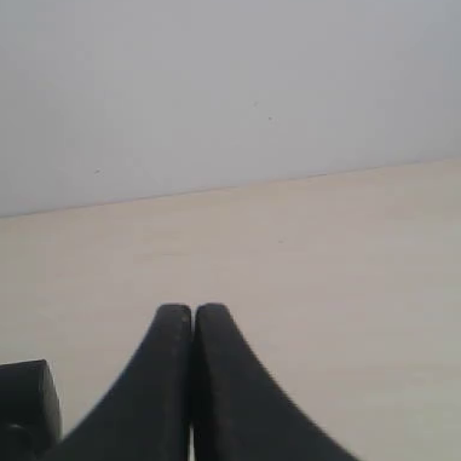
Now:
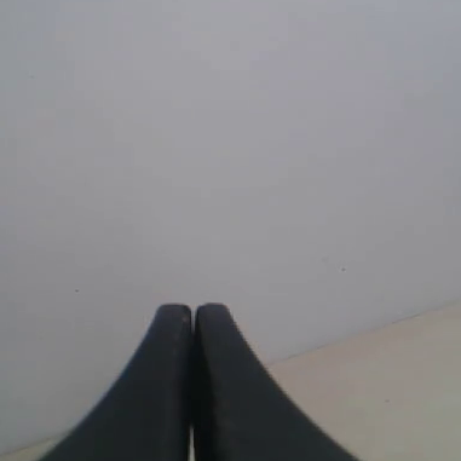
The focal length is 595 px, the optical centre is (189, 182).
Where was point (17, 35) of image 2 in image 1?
out of view
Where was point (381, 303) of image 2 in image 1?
[290, 155]
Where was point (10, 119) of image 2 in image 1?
out of view
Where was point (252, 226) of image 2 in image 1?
[183, 52]
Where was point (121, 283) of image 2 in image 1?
[33, 83]
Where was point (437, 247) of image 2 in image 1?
[357, 111]
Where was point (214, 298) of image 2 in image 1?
[129, 118]
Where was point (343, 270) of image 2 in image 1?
[262, 116]
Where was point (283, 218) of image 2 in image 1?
[217, 50]
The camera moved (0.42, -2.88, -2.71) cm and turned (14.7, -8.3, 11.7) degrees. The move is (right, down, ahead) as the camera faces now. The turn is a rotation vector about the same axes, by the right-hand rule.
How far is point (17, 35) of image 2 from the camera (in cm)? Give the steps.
Same point in image 1: out of view, so can't triangulate
Estimated depth: about 57.5 cm
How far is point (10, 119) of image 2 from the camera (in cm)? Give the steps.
Same point in image 1: out of view, so can't triangulate
Estimated depth: about 60.5 cm
